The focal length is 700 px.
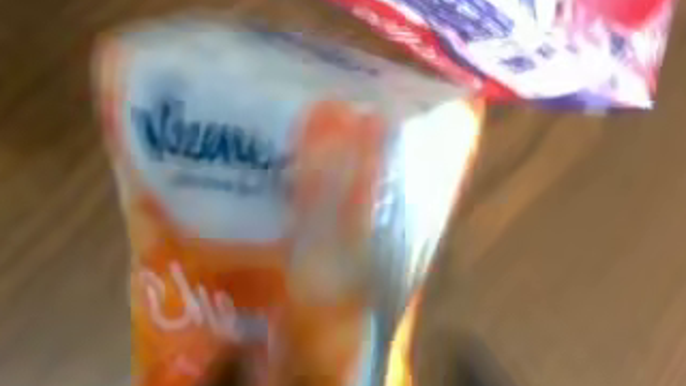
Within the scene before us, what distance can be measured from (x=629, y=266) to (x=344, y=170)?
10.59 inches

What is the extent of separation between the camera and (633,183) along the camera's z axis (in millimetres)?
308

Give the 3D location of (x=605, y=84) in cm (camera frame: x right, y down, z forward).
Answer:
(7.9, -3.3, 20.8)

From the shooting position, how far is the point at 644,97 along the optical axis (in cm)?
21.8

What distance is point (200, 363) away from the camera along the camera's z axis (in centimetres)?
8.9

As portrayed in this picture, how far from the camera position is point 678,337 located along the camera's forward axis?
1.089 ft

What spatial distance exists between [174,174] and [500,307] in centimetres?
20.7

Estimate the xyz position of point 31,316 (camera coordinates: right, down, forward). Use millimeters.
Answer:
(-79, 31, 177)

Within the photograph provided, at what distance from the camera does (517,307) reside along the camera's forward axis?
0.896ft

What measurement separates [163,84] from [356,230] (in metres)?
0.029

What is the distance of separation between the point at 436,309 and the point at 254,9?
123mm

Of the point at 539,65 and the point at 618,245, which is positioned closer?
the point at 539,65

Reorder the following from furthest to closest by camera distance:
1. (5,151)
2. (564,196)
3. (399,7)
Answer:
(564,196) > (399,7) > (5,151)

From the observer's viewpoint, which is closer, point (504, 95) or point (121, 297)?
point (121, 297)

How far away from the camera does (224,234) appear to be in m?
0.081

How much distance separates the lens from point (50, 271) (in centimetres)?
17.9

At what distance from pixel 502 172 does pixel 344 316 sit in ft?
0.650

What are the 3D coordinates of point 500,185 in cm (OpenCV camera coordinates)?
(5.9, -0.3, 26.5)

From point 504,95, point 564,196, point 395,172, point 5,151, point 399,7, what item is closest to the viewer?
point 395,172

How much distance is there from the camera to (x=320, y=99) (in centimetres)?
7.5

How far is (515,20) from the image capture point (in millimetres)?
188

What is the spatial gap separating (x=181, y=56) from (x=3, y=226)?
0.114 m

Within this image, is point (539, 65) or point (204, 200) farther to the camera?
point (539, 65)
